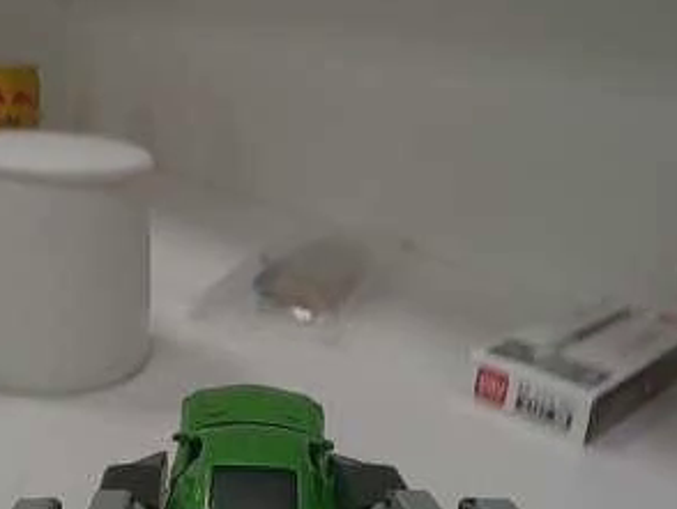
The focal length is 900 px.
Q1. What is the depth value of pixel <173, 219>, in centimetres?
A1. 68

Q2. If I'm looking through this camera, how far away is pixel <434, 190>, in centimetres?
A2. 64

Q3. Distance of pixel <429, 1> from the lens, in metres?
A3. 0.62

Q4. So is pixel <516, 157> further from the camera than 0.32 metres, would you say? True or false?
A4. true

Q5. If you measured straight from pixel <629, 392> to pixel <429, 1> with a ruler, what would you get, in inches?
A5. 13

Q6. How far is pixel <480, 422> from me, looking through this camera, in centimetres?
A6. 40

